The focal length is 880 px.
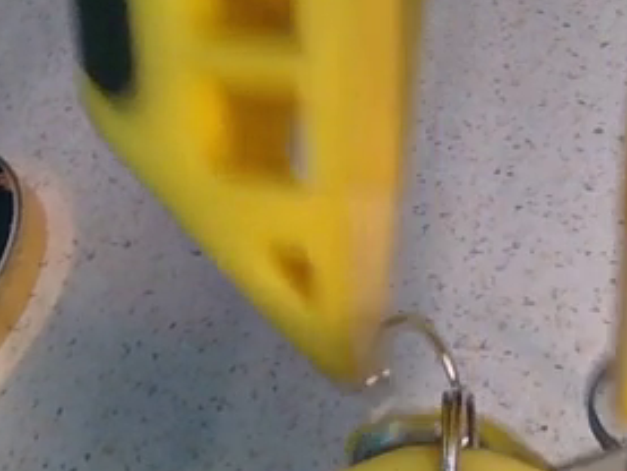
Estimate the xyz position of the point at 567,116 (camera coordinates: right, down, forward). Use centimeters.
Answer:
(10.5, -4.9, 35.3)

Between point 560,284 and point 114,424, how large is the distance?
174mm

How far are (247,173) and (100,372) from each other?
295 mm

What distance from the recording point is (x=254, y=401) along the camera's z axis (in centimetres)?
32.9

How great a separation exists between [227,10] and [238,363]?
26.9cm

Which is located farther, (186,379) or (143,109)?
(186,379)

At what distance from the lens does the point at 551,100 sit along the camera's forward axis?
1.185ft

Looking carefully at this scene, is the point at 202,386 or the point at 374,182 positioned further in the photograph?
the point at 202,386

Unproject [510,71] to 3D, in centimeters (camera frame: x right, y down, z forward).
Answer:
(8.7, -7.2, 37.9)

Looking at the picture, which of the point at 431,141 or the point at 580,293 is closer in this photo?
the point at 580,293

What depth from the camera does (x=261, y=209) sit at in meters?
0.083

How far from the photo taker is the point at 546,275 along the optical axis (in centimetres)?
31.4

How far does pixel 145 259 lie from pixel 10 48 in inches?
8.28

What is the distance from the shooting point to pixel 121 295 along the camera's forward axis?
0.384m

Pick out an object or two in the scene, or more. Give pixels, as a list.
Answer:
- keyring (431, 370)

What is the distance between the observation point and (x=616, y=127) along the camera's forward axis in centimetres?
34.0

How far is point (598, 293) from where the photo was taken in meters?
0.302

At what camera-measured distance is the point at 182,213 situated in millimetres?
85
